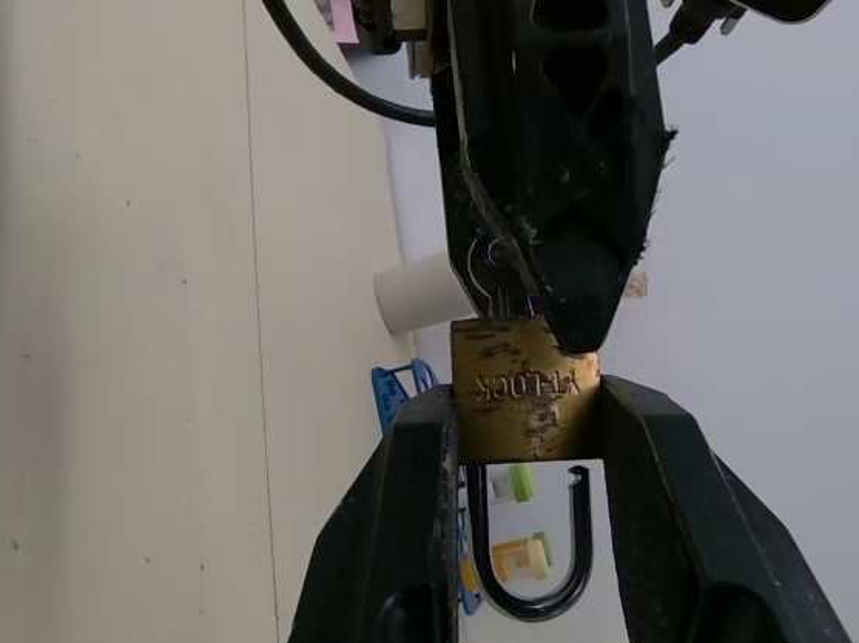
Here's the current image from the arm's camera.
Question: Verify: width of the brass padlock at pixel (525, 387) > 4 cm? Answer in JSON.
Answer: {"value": false}

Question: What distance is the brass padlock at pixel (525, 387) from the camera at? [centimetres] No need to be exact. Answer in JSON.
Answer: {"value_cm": 10}

